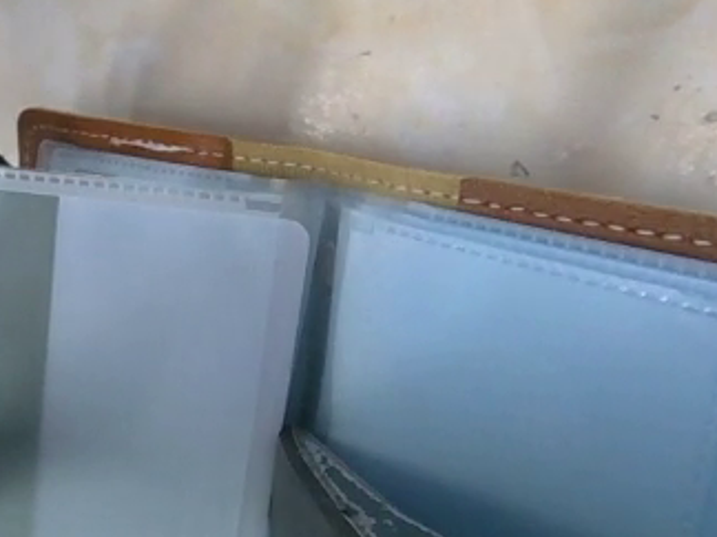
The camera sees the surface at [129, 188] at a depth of 5 in.
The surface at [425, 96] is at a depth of 7 in.
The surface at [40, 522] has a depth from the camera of 5 in.
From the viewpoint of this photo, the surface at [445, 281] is 6 in away.
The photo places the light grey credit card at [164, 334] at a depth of 5 in.
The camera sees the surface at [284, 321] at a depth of 5 in.
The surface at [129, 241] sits 5 in from the camera.
